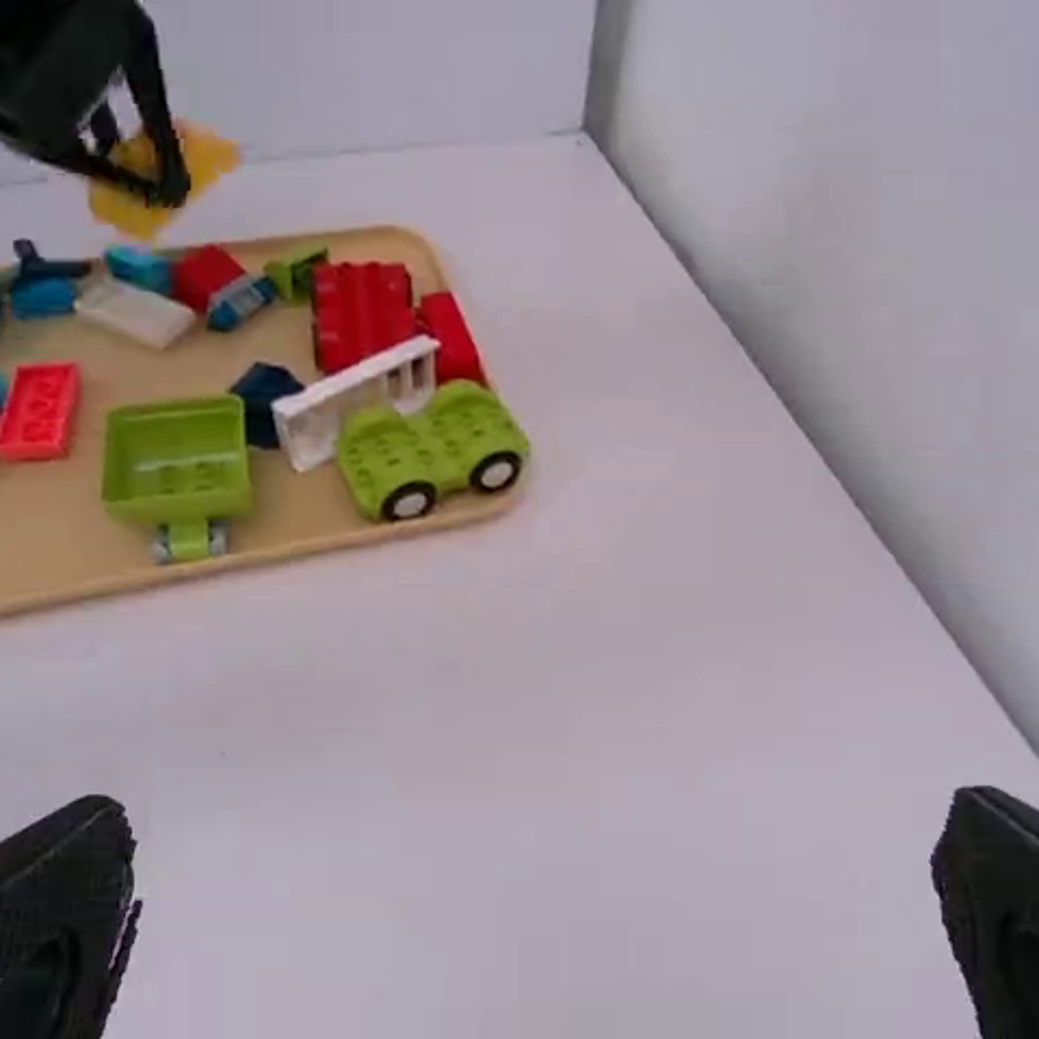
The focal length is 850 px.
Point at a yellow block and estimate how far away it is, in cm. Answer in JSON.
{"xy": [208, 152], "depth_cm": 37.2}
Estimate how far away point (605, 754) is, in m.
0.369
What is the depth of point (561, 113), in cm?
70.9
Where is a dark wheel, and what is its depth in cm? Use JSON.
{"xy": [496, 475], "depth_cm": 44.3}
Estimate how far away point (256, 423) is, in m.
0.449
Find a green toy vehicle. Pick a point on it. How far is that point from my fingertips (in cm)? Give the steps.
Where the fingertips would meet: at (541, 840), depth ≈ 9.5 cm
Green toy vehicle: at (174, 453), depth ≈ 42.4 cm
Ahead = object depth - fingertip depth = 42.4 - 9.5 = 32.9 cm
Right of the fingertips ≈ -18.2 cm
Down from the fingertips ≈ -7.3 cm
Distance = √(ahead² + right² + down²) = √(32.9² + (-18.2)² + (-7.3)²) = 38.3 cm
